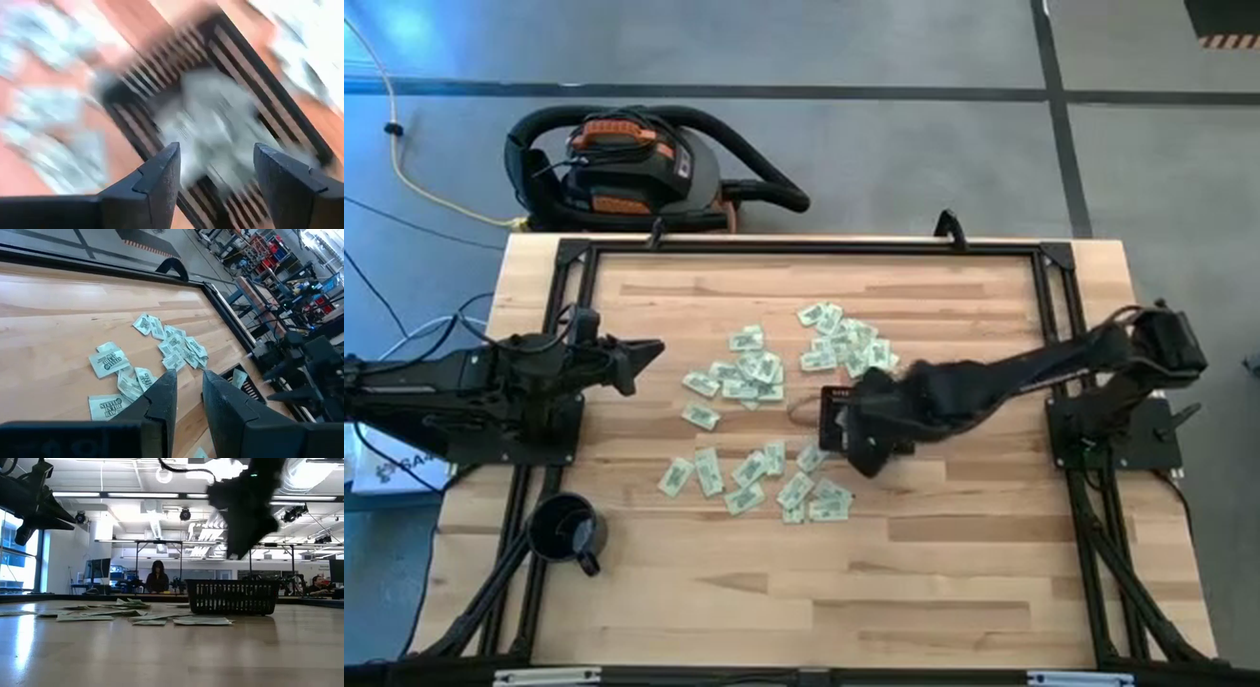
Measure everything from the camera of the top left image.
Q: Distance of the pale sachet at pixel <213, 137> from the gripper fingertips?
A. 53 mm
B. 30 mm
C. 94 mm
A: C
